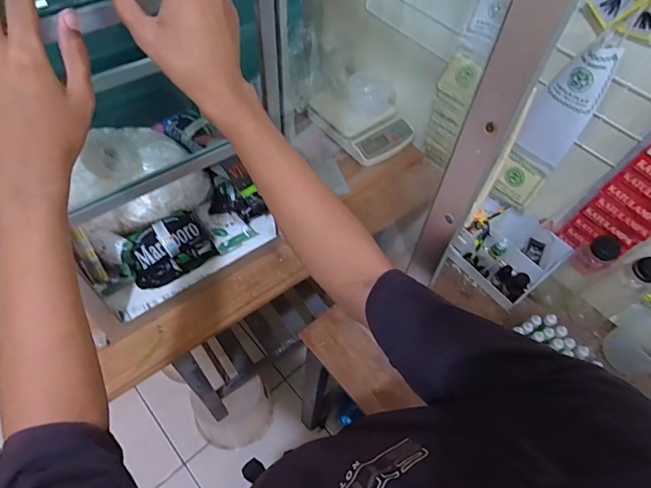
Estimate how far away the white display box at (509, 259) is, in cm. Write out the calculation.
Opposite edges: (461, 229), (533, 290)
Physical size ≈ 19.3 cm
Size in pixels = sqrt((533 - 461)^2 + (290 - 229)^2) = 94 px
Focal length ≈ 420 px
Depth = focal length * physical size / size in pixels = 420 * 19.3 / 94 = 86.2 cm
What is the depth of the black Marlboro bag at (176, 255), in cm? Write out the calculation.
Opposite edges: (129, 272), (205, 230)
Physical size ≈ 14.2 cm
Size in pixels = sqrt((205 - 129)^2 + (272 - 230)^2) = 87 px
Depth = focal length * physical size / size in pixels = 420 * 14.2 / 87 = 68.6 cm
